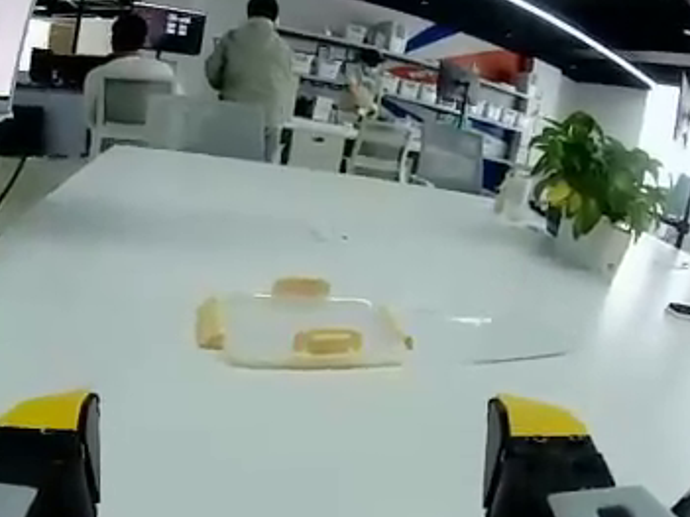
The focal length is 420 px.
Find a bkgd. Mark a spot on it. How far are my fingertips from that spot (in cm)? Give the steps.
Where the fingertips would meet: at (289, 367), depth ≈ 12.4 cm
Bkgd: at (254, 75), depth ≈ 255.1 cm
Ahead = object depth − fingertip depth = 255.1 − 12.4 = 242.7 cm
Right of the fingertips ≈ -27.3 cm
Down from the fingertips ≈ -88.5 cm
Distance = √(ahead² + right² + down²) = √(242.7² + (-27.3)² + (-88.5)²) = 259.8 cm
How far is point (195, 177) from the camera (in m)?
0.92
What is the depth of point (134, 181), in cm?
80.1
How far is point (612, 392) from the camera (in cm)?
32.5
